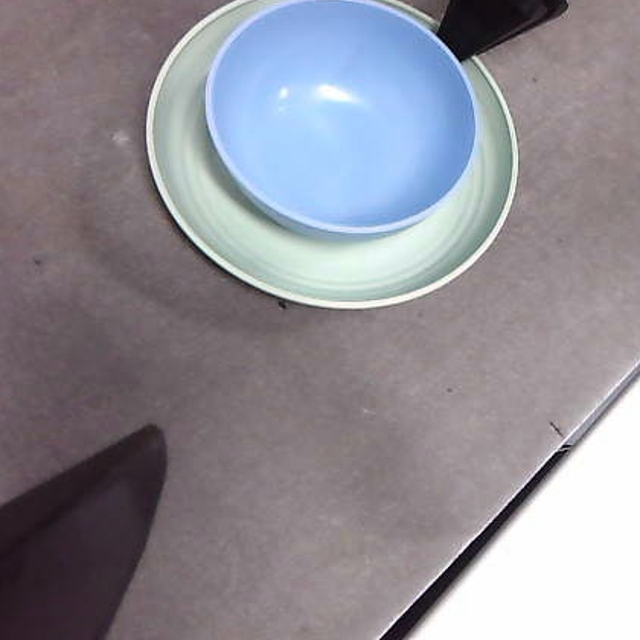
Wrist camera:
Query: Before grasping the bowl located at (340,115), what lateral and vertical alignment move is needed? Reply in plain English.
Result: To center the bowl located at (340,115) on the tool axis, the gripper moves 5.1 centimeters left and 1.6 centimeters up.
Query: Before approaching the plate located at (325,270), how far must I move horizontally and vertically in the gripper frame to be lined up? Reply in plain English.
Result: The in-plane displacement from the gripper axis to the plate located at (325,270) amounts to 5.4 centimeters left and 5.5 centimeters down.
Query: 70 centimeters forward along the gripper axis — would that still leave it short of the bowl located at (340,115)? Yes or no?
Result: No.
